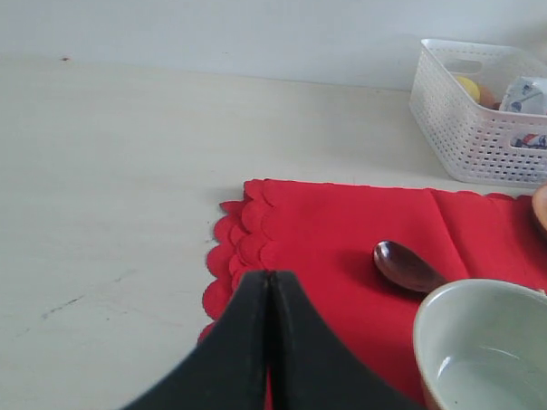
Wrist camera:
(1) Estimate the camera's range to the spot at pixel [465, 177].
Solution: About 488 mm
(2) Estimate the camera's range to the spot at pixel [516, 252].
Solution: About 395 mm
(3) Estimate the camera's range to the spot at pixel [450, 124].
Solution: About 495 mm
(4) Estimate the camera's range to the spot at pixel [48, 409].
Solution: About 256 mm
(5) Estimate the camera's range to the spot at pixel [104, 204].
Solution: About 397 mm
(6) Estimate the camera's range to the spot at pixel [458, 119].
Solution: About 477 mm
